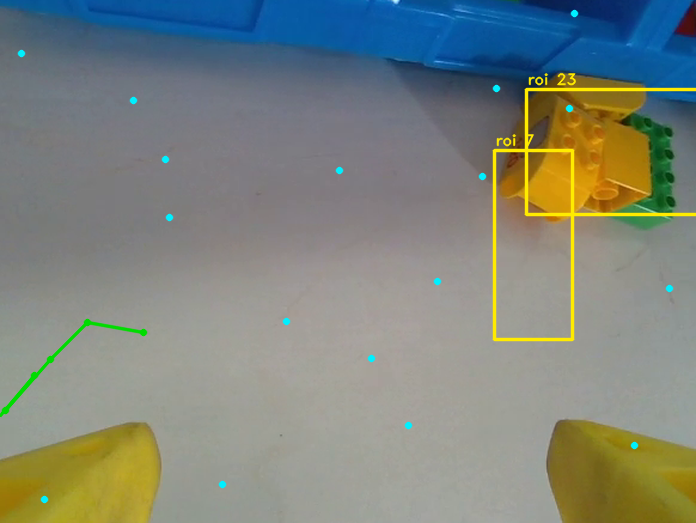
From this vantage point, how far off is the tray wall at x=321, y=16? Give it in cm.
roughly 19.2 cm
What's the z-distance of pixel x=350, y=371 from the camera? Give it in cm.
roughly 20.7 cm
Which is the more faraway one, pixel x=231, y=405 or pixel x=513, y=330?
pixel x=513, y=330
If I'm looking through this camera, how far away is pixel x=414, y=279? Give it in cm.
roughly 22.9 cm
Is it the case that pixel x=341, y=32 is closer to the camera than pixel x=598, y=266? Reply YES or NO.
YES
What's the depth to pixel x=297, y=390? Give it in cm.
roughly 19.7 cm
